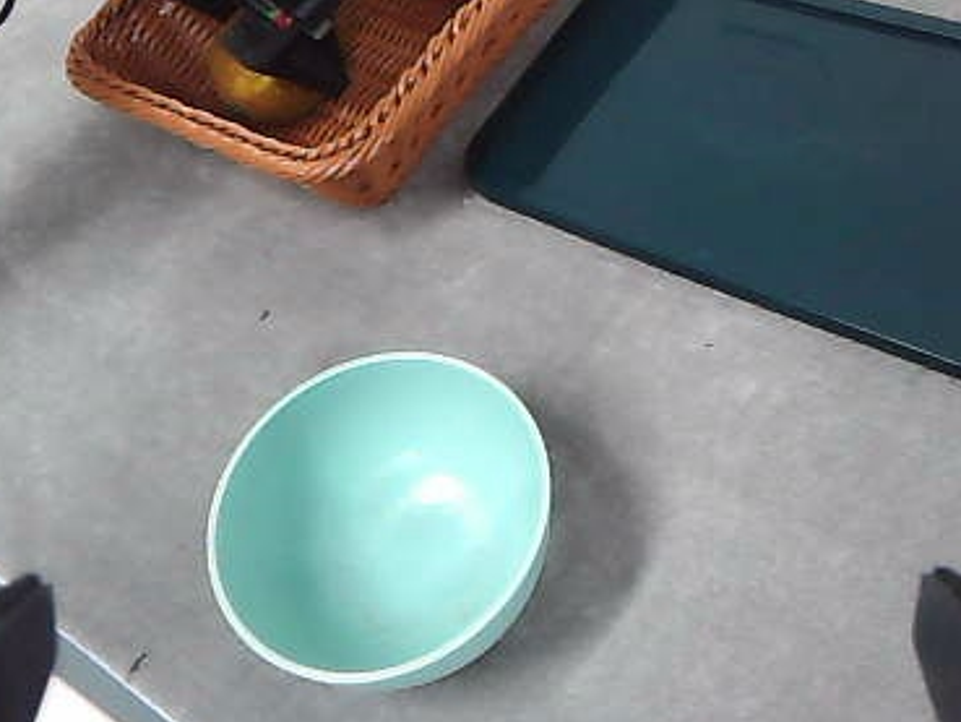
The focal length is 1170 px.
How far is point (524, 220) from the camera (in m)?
0.517
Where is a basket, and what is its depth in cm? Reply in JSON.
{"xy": [415, 89], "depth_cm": 49.0}
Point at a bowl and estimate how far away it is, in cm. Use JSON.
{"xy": [378, 512], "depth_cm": 44.2}
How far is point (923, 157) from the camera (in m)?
0.480
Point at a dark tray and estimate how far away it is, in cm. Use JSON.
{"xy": [923, 186], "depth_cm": 47.3}
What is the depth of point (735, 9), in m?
0.553
